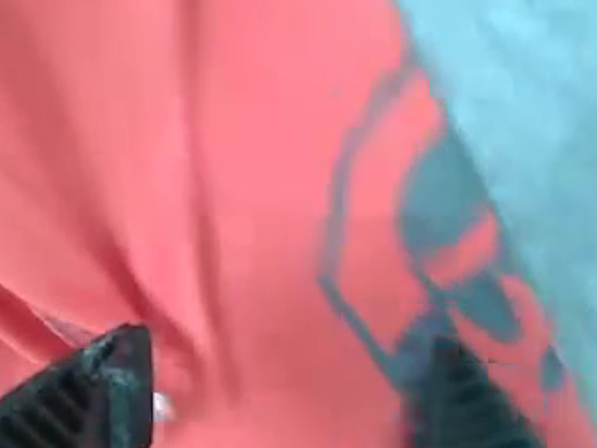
Q1. From where the camera sits, does the cloth at (444,233) lie nearer than the spot at pixel (148,41)?
A1. no

Q2. depth of the spot at pixel (367,247)
No need to be exact.
A2. around 190 mm

Q3. Is the spot at pixel (387,222) in excess of 300 mm from the lens?
A3. no

Q4. Estimate the distance that separates the cloth at (444,233) and the spot at pixel (328,316). No need to be exact.
A4. around 32 mm

Q5. Guess how far the spot at pixel (328,316) is from the lens. No need to be exact.
A5. around 194 mm

Q6. the camera and the spot at pixel (177,412) less than 300 mm apart?
A6. yes

